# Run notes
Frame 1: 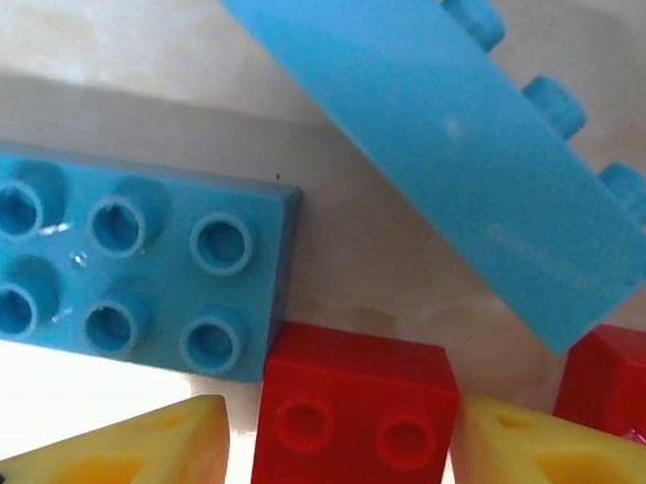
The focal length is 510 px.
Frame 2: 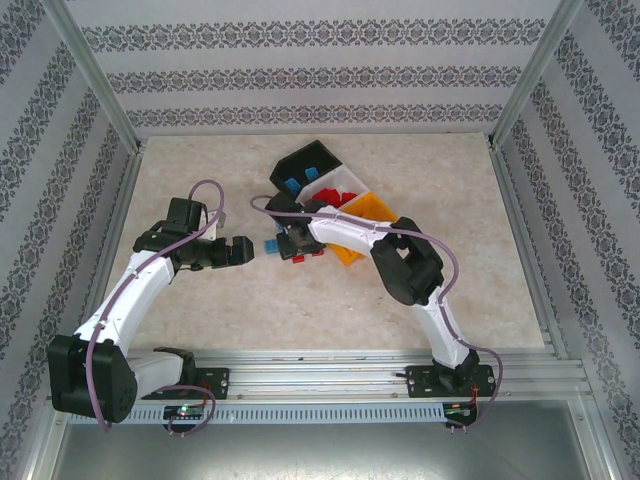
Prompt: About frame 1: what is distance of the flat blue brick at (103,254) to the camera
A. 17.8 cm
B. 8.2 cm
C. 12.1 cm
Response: B. 8.2 cm

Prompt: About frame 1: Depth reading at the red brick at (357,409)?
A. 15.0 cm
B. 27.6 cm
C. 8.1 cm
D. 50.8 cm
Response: C. 8.1 cm

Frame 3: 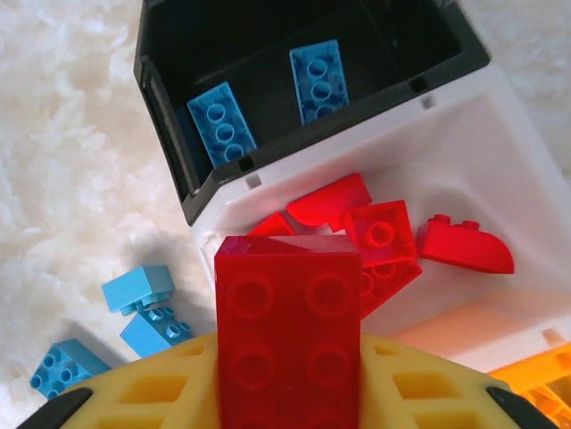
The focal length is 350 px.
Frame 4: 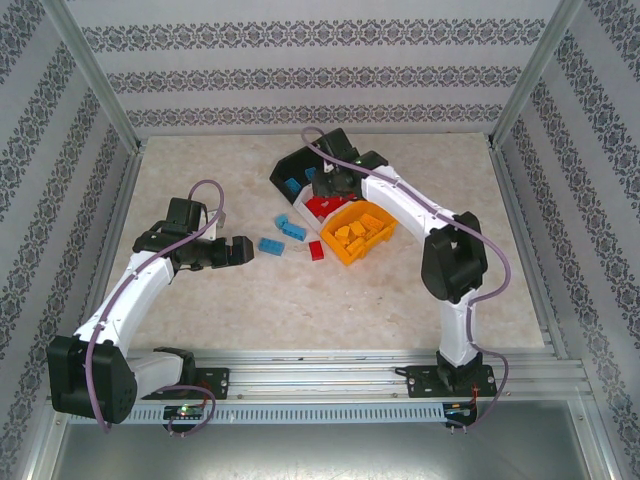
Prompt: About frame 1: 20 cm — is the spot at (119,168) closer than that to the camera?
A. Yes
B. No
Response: A. Yes

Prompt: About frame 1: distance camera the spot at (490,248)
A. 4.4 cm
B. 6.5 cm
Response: B. 6.5 cm

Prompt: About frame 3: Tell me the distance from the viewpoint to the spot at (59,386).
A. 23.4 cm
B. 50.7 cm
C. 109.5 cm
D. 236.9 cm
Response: A. 23.4 cm

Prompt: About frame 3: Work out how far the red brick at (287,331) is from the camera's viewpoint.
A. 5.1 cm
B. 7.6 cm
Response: B. 7.6 cm

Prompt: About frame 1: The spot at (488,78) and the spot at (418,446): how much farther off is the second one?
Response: 2.2 cm

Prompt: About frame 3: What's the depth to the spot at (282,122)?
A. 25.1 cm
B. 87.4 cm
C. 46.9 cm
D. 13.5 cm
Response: A. 25.1 cm

